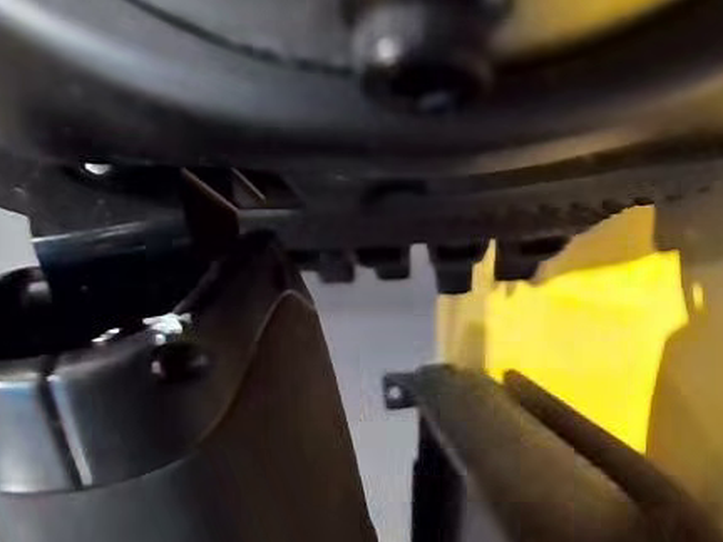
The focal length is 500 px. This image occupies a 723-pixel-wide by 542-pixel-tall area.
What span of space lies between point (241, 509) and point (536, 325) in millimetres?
127

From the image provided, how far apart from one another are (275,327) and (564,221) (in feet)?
0.150

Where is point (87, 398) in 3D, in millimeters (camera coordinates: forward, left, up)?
(52, 28, -13)

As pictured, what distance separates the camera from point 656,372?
10.0 cm

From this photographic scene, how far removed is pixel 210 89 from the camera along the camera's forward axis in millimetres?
48

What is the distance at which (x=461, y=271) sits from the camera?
0.103 m

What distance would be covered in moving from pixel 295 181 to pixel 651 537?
6.8cm

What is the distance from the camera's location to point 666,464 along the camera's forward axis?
0.313 ft

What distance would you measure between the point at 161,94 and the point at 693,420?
0.098 m

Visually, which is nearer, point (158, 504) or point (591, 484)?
point (158, 504)

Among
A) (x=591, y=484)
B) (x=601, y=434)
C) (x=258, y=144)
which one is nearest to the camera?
(x=258, y=144)

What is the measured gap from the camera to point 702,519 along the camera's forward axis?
8.5cm

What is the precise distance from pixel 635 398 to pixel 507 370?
0.268ft

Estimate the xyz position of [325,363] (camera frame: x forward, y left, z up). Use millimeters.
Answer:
(85, 6, -16)

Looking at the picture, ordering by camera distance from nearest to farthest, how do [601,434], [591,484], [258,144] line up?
[258,144] < [591,484] < [601,434]

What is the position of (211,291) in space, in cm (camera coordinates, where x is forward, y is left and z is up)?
(6.2, 1.8, -0.3)

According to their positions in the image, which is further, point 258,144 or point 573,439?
point 573,439

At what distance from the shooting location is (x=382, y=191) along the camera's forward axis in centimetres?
6.8

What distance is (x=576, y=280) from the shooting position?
137mm

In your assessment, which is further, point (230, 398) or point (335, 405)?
point (335, 405)

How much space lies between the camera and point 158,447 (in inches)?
2.13

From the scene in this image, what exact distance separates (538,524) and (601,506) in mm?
11

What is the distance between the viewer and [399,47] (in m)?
0.044
